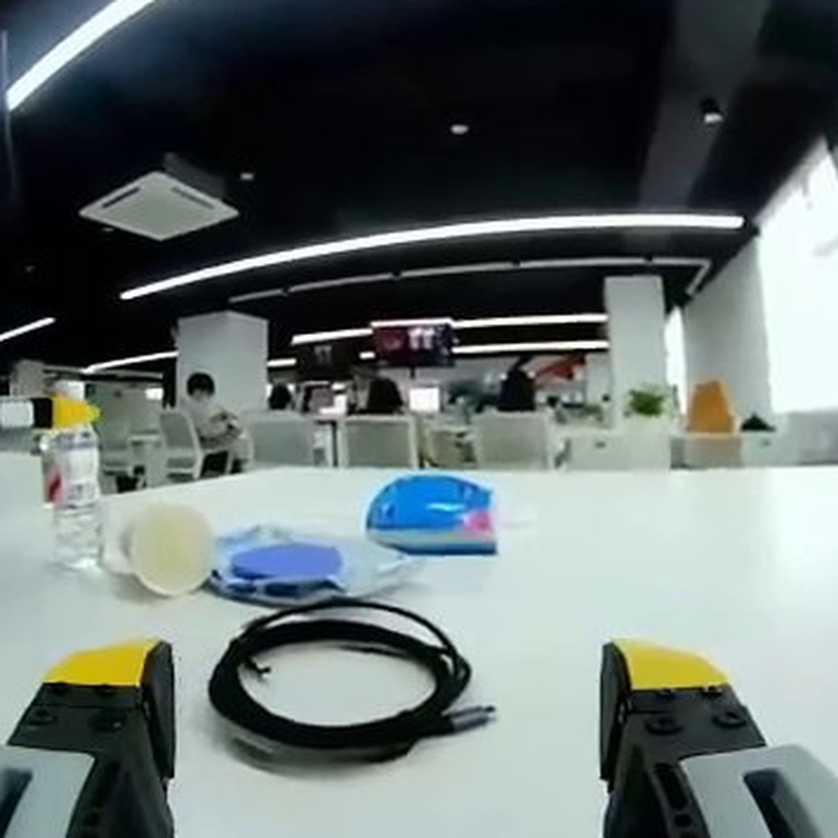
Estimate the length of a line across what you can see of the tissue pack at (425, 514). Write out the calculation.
Actual span ≈ 13.5 cm
Edges: (366, 514), (493, 514)
Apparent span = 493 - 366 = 127 px
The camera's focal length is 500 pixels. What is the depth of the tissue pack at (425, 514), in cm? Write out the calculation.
Depth = focal length × actual span / apparent span = 500 × 13.5 / 127 = 53.1 cm
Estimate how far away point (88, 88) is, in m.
2.065
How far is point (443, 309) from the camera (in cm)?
503.7
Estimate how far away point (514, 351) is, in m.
4.931
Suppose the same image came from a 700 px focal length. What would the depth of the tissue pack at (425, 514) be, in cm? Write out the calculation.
Depth = focal length × actual span / apparent span = 700 × 13.5 / 127 = 74.4 cm
